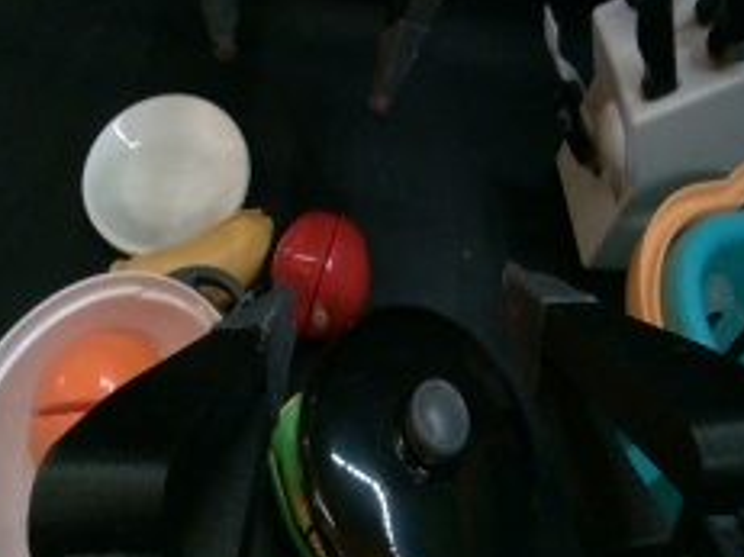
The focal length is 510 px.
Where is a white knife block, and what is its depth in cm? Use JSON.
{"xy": [716, 120], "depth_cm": 24.5}
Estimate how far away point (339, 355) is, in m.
0.234
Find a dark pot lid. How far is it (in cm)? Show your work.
Location: (417, 458)
Opposite edges: (304, 465), (533, 465)
Size in pixels = 533 - 304 = 229 px
Actual size ≈ 10.3 cm
Distance = focal length × actual size / size in pixels = 510 × 10.3 / 229 = 22.9 cm
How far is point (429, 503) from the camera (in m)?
0.204
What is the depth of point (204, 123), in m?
0.345
